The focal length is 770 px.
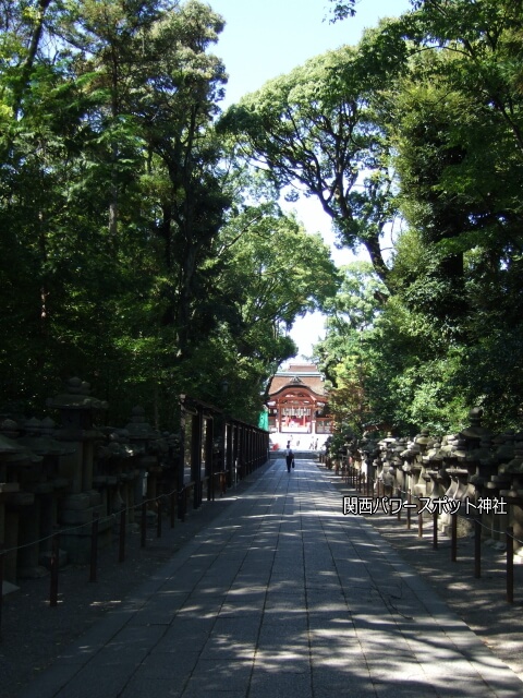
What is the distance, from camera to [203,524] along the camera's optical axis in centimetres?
1577

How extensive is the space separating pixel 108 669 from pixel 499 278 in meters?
14.0

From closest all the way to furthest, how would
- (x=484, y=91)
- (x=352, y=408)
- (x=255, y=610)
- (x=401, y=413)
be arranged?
(x=255, y=610) → (x=484, y=91) → (x=401, y=413) → (x=352, y=408)

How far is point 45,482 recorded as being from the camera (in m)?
9.27

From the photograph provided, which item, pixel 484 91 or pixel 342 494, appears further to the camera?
pixel 342 494

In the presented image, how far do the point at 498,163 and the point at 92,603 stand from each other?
10313 millimetres

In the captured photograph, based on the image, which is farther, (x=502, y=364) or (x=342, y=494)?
(x=342, y=494)

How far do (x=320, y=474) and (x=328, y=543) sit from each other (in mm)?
27667

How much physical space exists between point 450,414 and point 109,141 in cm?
1109

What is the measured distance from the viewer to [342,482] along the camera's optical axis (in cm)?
3312

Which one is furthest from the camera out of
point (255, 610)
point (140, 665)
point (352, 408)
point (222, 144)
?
point (352, 408)

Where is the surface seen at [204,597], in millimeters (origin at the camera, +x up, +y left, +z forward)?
(-2630, 607, 8188)

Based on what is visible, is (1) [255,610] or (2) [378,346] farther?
(2) [378,346]

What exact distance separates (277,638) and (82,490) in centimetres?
495

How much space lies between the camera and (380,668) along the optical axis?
5578 millimetres

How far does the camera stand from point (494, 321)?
17.3m

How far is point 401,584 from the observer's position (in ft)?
30.0

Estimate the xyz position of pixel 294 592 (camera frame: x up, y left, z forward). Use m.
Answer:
(-2.62, -0.36, 8.30)

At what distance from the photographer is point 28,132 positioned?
41.2 ft

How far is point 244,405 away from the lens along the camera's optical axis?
114ft

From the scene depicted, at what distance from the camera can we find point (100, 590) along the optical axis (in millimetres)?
8461

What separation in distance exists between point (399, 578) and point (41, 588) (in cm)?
425

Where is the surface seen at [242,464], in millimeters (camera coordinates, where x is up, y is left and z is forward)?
(-5009, 831, 33625)
